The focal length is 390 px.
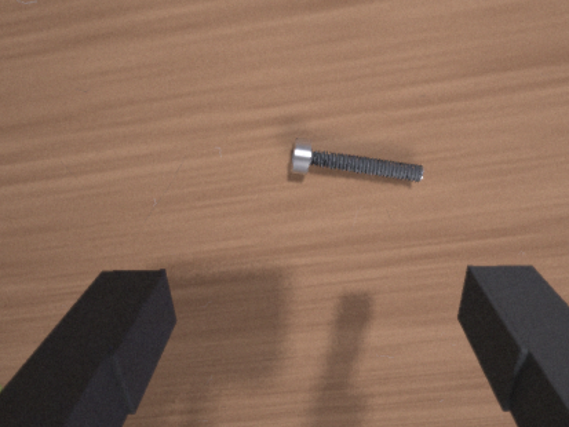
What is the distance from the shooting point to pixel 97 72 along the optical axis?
0.165m

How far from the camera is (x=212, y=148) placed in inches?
6.89

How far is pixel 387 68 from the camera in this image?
0.154 meters

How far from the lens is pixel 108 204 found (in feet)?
0.630

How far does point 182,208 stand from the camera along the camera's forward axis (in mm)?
190

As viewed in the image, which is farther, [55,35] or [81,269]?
[81,269]

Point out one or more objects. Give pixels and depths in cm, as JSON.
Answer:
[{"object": "bolt", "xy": [352, 163], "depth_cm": 16.3}]

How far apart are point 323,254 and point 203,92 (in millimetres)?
94

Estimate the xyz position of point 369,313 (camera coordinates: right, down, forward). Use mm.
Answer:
(47, 55, 210)

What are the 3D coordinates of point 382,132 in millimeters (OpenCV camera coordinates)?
(43, -35, 166)

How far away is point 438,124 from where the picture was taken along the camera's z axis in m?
0.162

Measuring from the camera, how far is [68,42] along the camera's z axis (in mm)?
160

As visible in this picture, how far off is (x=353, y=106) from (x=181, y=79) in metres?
0.072

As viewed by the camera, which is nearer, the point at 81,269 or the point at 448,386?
the point at 81,269

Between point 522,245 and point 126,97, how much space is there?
7.72 inches

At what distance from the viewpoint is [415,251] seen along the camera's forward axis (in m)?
0.190

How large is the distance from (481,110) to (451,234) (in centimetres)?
6.0
